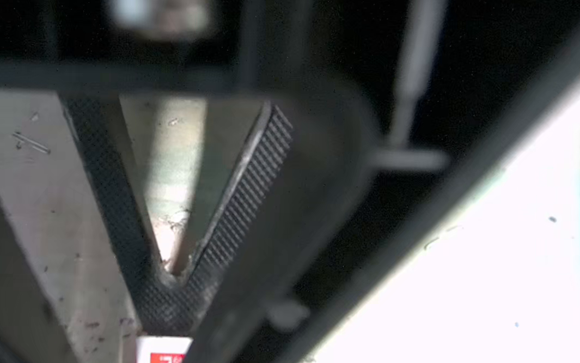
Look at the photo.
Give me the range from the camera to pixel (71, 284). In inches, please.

3.5 inches

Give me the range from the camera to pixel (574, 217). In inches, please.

5.1 inches

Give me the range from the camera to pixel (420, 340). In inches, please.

4.4 inches

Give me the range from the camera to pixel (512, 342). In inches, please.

4.6 inches

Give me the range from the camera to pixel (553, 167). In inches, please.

5.1 inches

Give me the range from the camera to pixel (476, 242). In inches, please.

4.7 inches

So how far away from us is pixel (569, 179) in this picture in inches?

5.1 inches

